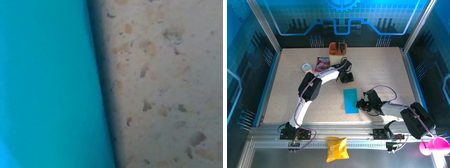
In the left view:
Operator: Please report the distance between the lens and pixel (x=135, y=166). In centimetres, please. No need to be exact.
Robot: Around 8 cm.
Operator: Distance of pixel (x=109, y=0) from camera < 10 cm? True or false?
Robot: true
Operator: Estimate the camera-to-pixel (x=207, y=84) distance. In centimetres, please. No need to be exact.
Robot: Depth: 7 cm.
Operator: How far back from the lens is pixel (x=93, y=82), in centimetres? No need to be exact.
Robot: The depth is 8 cm.
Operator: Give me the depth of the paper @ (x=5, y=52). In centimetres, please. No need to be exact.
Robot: 10 cm.
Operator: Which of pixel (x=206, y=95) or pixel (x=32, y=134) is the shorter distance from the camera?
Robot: Pixel (x=206, y=95) is the nearer one.
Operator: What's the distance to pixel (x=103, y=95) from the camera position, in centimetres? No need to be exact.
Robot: 8 cm from the camera.
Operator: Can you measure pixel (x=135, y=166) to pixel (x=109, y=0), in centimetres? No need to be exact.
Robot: Straight line: 4 cm.
